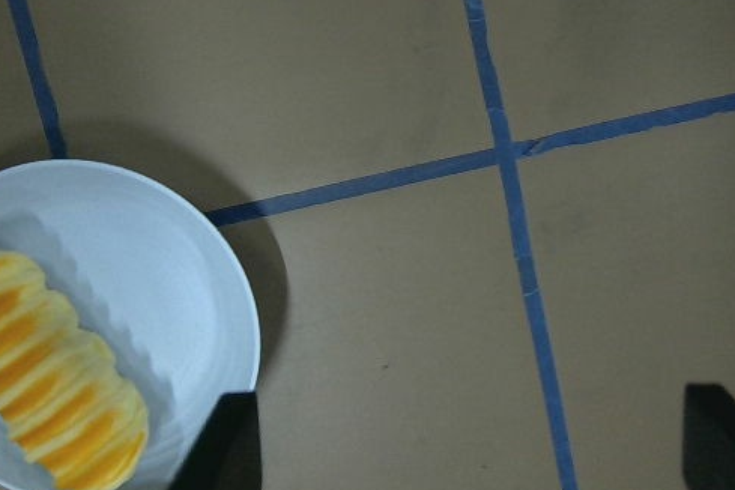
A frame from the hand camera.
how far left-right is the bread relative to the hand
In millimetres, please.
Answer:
left: 207
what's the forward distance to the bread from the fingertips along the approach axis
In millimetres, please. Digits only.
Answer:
200
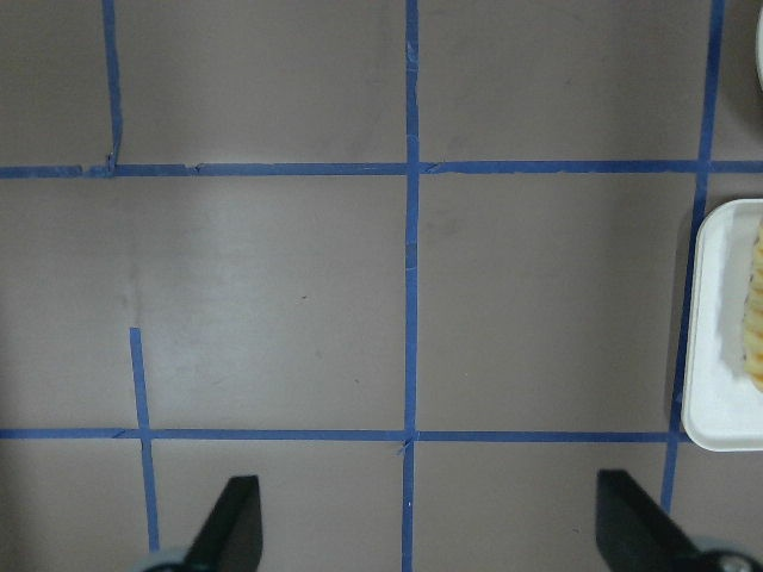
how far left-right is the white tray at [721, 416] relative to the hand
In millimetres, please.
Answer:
right: 289
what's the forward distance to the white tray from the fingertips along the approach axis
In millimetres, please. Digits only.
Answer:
324
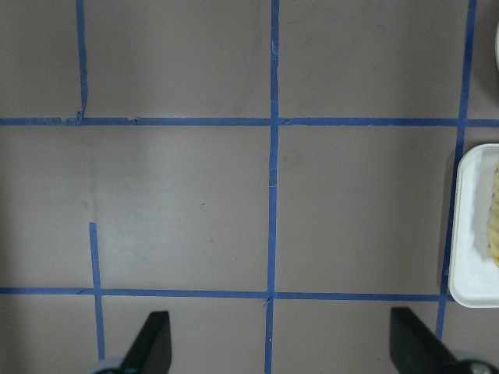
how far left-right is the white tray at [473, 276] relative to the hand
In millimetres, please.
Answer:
right: 290
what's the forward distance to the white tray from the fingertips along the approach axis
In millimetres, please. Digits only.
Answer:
322
